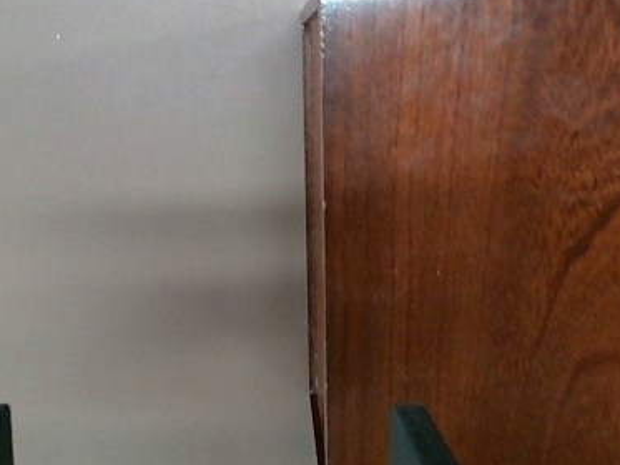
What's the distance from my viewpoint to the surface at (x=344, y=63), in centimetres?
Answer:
32.6 cm.
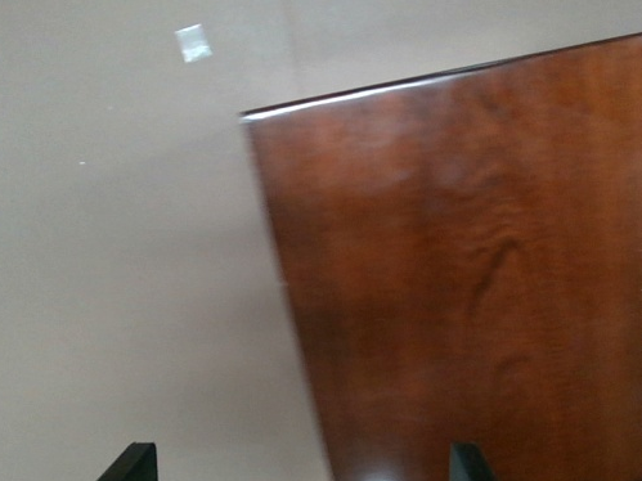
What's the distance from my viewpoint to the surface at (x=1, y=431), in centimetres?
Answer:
59.9 cm.
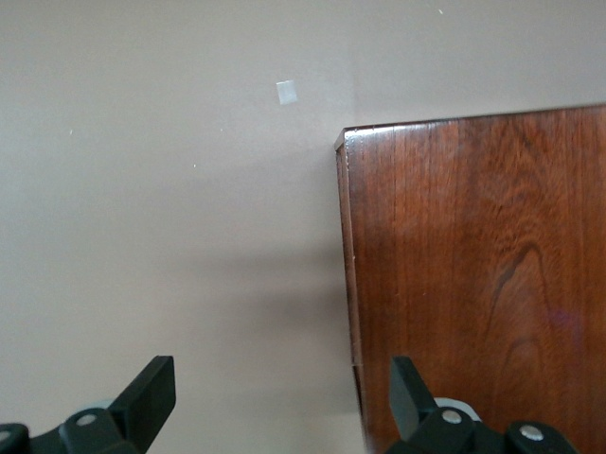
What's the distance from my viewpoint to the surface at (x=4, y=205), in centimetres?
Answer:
54.3 cm.
